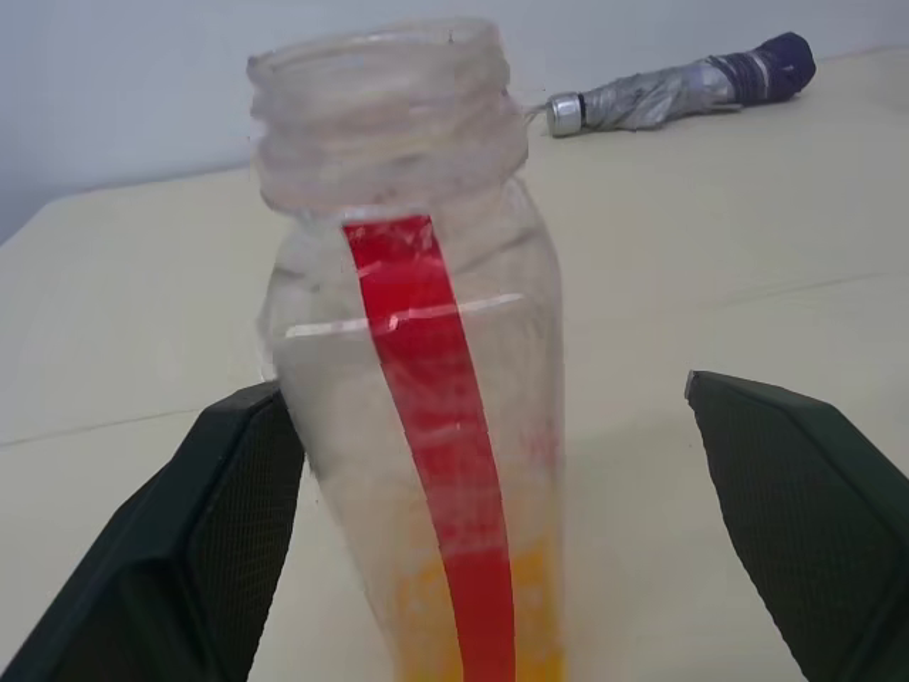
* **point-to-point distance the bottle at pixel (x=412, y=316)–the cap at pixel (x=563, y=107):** 0.465 meters.
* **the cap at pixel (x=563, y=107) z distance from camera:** 0.484 meters.
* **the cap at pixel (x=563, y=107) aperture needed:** 0.029 meters.
